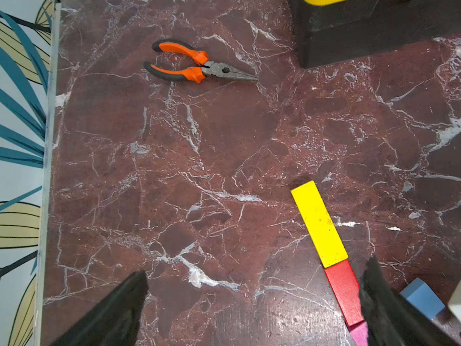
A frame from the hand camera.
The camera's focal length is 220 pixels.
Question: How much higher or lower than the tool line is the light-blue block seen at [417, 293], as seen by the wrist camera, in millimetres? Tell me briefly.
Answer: Should be 141 mm down.

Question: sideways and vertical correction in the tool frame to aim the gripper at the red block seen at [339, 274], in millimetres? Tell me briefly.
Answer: Shift 99 mm to the right and 134 mm down.

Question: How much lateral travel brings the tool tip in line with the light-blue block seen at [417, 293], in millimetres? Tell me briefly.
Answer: Probably 179 mm to the right.

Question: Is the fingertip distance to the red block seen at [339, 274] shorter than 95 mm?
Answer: no

